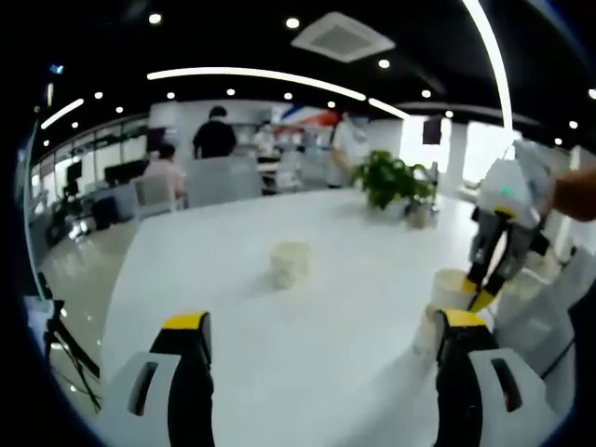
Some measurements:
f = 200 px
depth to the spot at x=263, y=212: 872 millimeters
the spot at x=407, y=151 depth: 5479 millimeters
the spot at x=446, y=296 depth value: 190 millimeters
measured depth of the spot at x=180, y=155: 3585 millimeters
